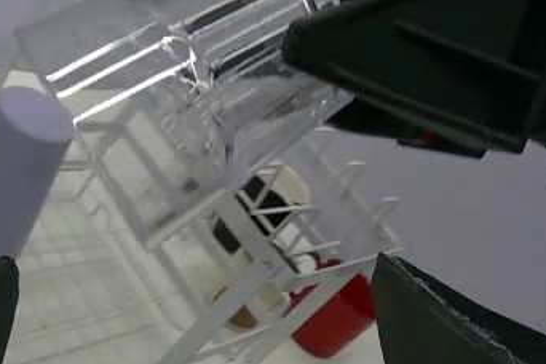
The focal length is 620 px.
Query: Would a gripper starting at the left edge of the image have less or more risk of hitting the dish rack at [118, 340] than one at the right edge?
Result: more
Query: If the camera had to face the dish rack at [118, 340] squarely, which way would it rotate, right or left?
Result: left
